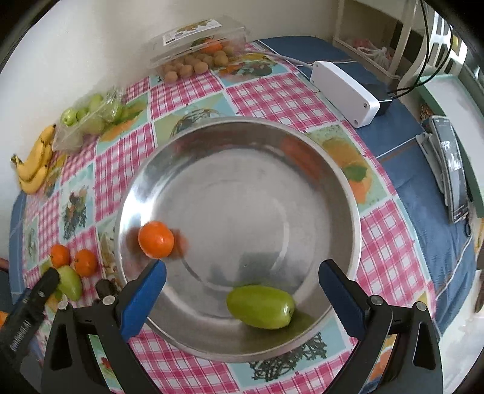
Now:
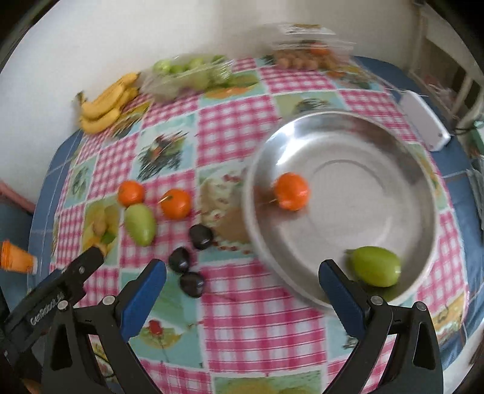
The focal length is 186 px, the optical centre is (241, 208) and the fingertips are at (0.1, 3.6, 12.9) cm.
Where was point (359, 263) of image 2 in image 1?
[234, 307]
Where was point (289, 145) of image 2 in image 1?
[156, 183]
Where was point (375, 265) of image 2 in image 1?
[253, 308]
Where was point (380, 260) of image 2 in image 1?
[258, 303]
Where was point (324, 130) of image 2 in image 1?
[195, 151]
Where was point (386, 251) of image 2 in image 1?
[267, 291]
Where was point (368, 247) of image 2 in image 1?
[248, 286]
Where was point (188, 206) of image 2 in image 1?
[93, 263]
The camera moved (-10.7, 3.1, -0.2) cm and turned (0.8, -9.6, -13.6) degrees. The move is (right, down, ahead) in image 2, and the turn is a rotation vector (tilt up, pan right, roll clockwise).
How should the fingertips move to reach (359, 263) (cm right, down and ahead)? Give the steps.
Same point in image 1: (234, 307)
Lens distortion: too large to triangulate
Depth ~ 13.5 cm
Right of the camera ~ 10.5 cm
Down from the camera ~ 4.9 cm
Offset = (right, down, depth) - fingertips = (10.5, 4.9, 13.5) - (0.1, 3.6, 12.9) = (10.4, 1.3, 0.6) cm
Would closing now pinch that exact spot? no
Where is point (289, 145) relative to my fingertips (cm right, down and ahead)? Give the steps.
Same point in image 1: (156, 183)
Lens distortion: too large to triangulate
Depth ~ 20.3 cm
Right of the camera ~ 5.6 cm
Down from the camera ~ -7.3 cm
Offset = (right, down, depth) - fingertips = (5.6, -7.3, 20.3) - (0.1, 3.6, 12.9) = (5.5, -10.9, 7.4) cm
Would closing now pinch that exact spot? no
